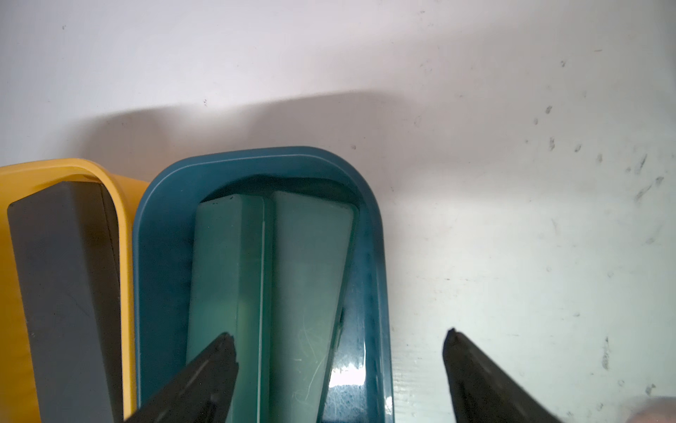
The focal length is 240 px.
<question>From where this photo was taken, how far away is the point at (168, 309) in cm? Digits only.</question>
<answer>16.9</answer>
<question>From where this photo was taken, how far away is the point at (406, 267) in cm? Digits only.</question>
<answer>19.3</answer>
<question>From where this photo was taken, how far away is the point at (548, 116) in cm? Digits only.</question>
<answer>18.1</answer>
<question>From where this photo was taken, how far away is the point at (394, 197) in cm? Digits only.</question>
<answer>19.6</answer>
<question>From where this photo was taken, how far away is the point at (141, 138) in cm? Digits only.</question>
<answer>23.4</answer>
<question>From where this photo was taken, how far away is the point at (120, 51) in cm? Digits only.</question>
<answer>24.0</answer>
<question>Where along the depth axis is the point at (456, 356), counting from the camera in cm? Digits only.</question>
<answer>8.8</answer>
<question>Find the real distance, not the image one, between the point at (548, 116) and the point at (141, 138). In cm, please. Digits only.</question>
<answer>35.8</answer>
